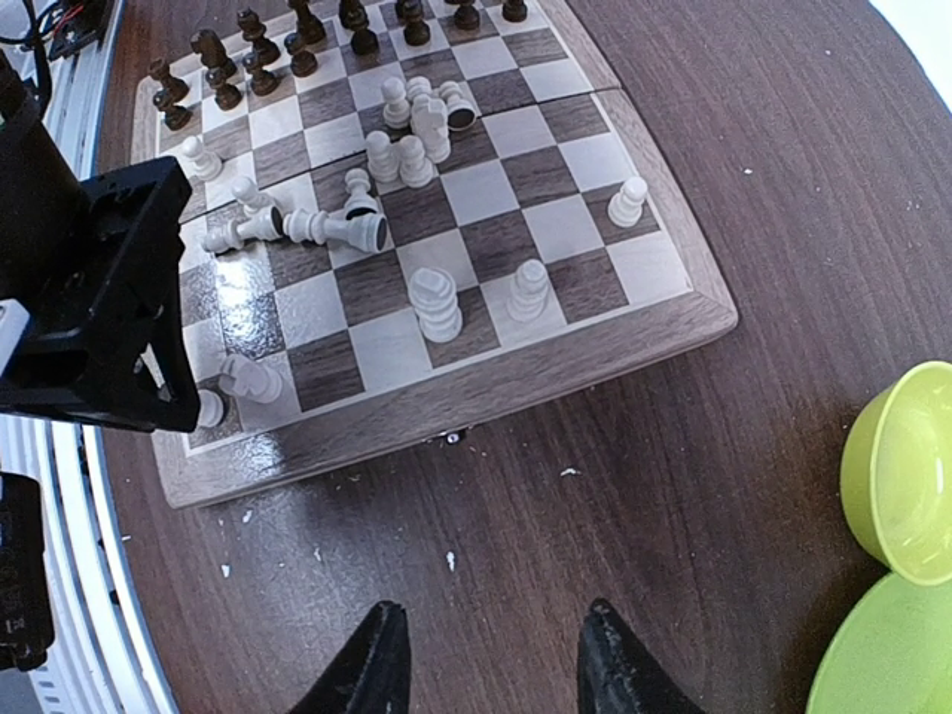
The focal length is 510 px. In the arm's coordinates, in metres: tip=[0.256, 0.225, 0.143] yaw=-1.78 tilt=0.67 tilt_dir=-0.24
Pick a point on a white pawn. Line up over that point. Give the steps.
White pawn: pixel (626, 207)
Where the gripper would land: (486, 545)
Gap right in the picture ≈ 0.067 m
Gap up in the picture ≈ 0.147 m
Picture right, in the arm's axes = (cos(yaw), sin(yaw)) = (cos(-1.78), sin(-1.78)) = (-0.208, -0.978)
Picture up, in the arm's axes = (-sin(yaw), cos(yaw)) = (0.978, -0.208)
Move = gap right * picture right + gap up * picture up = 0.067 * (-0.208, -0.978) + 0.147 * (0.978, -0.208) = (0.130, -0.096) m
Goal = tip + move = (0.256, 0.225) + (0.130, -0.096) = (0.386, 0.129) m
Distance to move = sqrt(0.130^2 + (-0.096)^2) = 0.162 m
Lined up before the move (within 0.02 m)? 0.162 >= 0.02, so no
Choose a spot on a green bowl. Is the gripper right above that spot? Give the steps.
Green bowl: pixel (894, 490)
Where the gripper would land: (486, 545)
Gap right in the picture ≈ 0.232 m
Gap up in the picture ≈ 0.004 m
Picture right, in the arm's axes = (cos(yaw), sin(yaw)) = (cos(-1.78), sin(-1.78)) = (-0.208, -0.978)
Picture up, in the arm's axes = (-sin(yaw), cos(yaw)) = (0.978, -0.208)
Move = gap right * picture right + gap up * picture up = 0.232 * (-0.208, -0.978) + 0.004 * (0.978, -0.208) = (-0.044, -0.228) m
Goal = tip + move = (0.256, 0.225) + (-0.044, -0.228) = (0.212, -0.003) m
Distance to move = sqrt((-0.044)^2 + (-0.228)^2) = 0.232 m
Lined up (within 0.02 m)? 0.232 >= 0.02, so no
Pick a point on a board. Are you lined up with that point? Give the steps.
Board: pixel (530, 177)
Where the gripper would land: (486, 545)
Gap right in the picture ≈ 0.024 m
Gap up in the picture ≈ 0.170 m
Picture right, in the arm's axes = (cos(yaw), sin(yaw)) = (cos(-1.78), sin(-1.78)) = (-0.208, -0.978)
Picture up, in the arm's axes = (-sin(yaw), cos(yaw)) = (0.978, -0.208)
Move = gap right * picture right + gap up * picture up = 0.024 * (-0.208, -0.978) + 0.170 * (0.978, -0.208) = (0.161, -0.059) m
Goal = tip + move = (0.256, 0.225) + (0.161, -0.059) = (0.417, 0.166) m
Distance to move = sqrt(0.161^2 + (-0.059)^2) = 0.171 m
Lined up (within 0.02 m)? 0.171 >= 0.02, so no
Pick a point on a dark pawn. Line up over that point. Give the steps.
Dark pawn: pixel (302, 58)
Where the gripper would land: (486, 545)
Gap right in the picture ≈ -0.100 m
Gap up in the picture ≈ 0.256 m
Picture right, in the arm's axes = (cos(yaw), sin(yaw)) = (cos(-1.78), sin(-1.78)) = (-0.208, -0.978)
Picture up, in the arm's axes = (-sin(yaw), cos(yaw)) = (0.978, -0.208)
Move = gap right * picture right + gap up * picture up = -0.100 * (-0.208, -0.978) + 0.256 * (0.978, -0.208) = (0.271, 0.045) m
Goal = tip + move = (0.256, 0.225) + (0.271, 0.045) = (0.527, 0.270) m
Distance to move = sqrt(0.271^2 + 0.045^2) = 0.275 m
Lined up before the move (within 0.02 m)? 0.275 >= 0.02, so no
